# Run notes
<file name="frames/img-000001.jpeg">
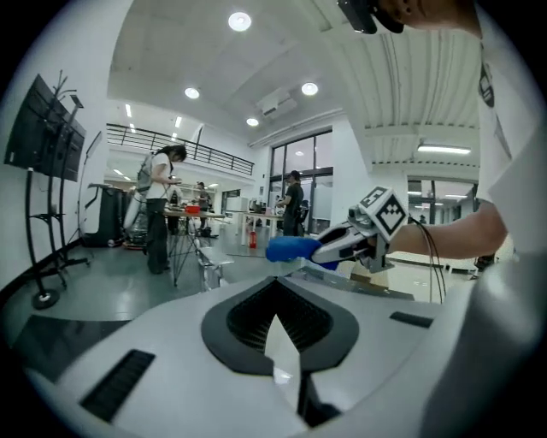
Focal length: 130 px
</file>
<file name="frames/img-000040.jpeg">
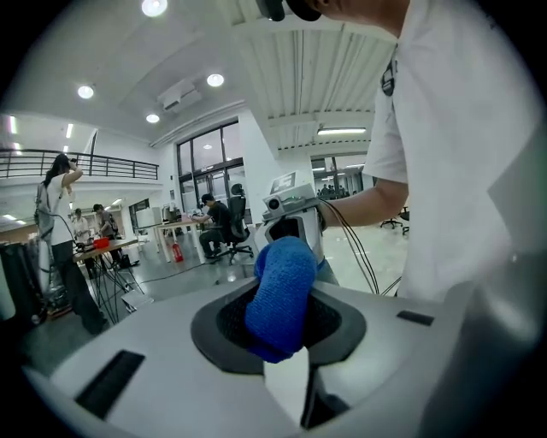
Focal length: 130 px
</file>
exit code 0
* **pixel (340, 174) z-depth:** 4.4 m
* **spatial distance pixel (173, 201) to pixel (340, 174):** 7.1 m
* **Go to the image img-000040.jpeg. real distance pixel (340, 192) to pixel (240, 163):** 3.9 m
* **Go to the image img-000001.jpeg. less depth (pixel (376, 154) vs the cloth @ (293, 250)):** The cloth @ (293, 250)
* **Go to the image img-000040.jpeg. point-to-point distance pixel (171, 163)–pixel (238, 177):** 3.3 m
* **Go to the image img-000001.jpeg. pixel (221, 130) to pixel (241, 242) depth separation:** 2.2 m
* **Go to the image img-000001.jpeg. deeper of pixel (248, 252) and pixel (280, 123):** Pixel (280, 123)
